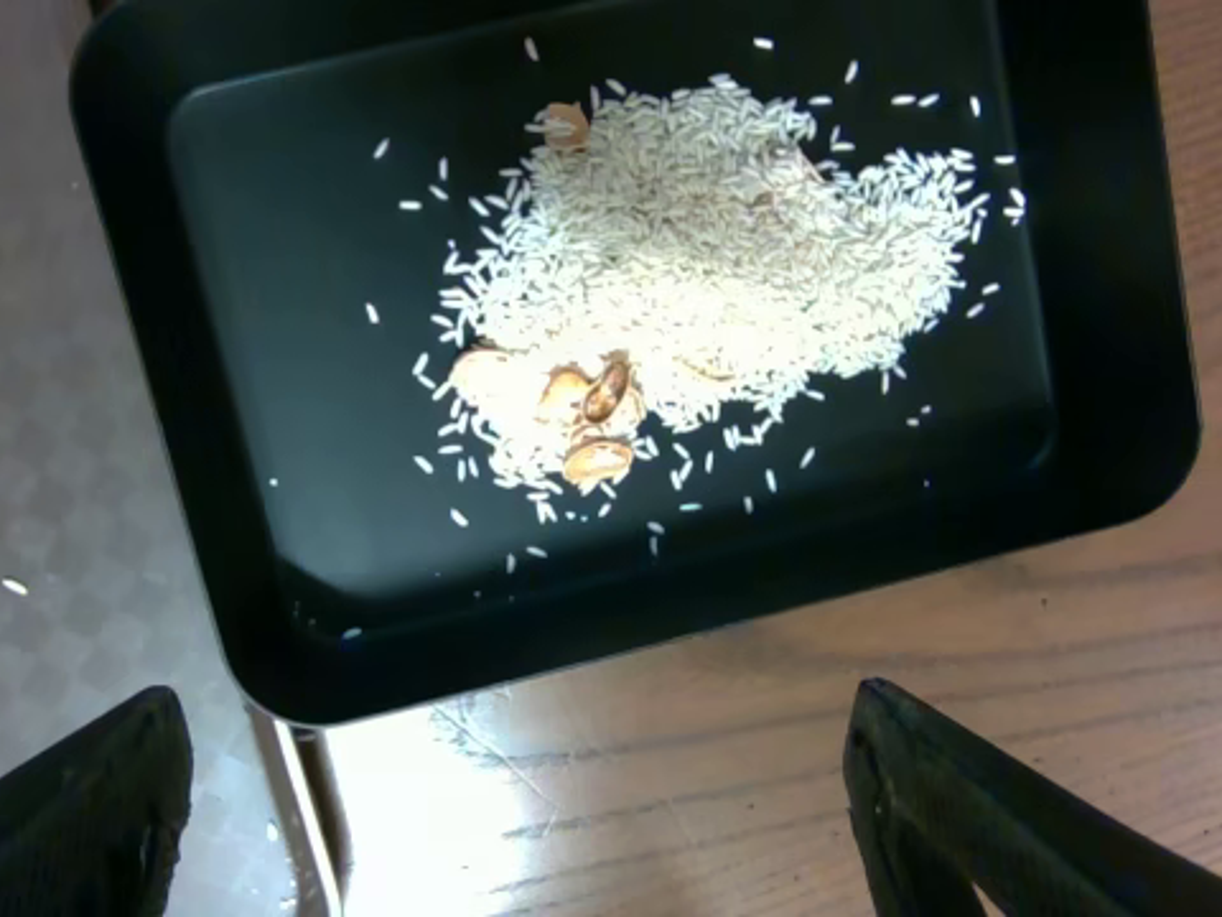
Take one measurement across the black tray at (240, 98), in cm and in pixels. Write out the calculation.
Real size ≈ 27.9 cm
Opposite edges: (147, 373), (1172, 234)
Size in the image = √((1172 − 147)² + (373 − 234)²) = 1034 px
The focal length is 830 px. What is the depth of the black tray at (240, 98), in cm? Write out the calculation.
Depth = focal length × real size ÷ size in the image = 830 × 27.9 ÷ 1034 = 22.4 cm
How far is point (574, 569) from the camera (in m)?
0.256
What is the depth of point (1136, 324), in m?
0.239
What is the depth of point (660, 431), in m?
0.253
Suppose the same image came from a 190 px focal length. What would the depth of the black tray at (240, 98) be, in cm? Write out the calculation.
Depth = focal length × real size ÷ size in the image = 190 × 27.9 ÷ 1034 = 5.1 cm
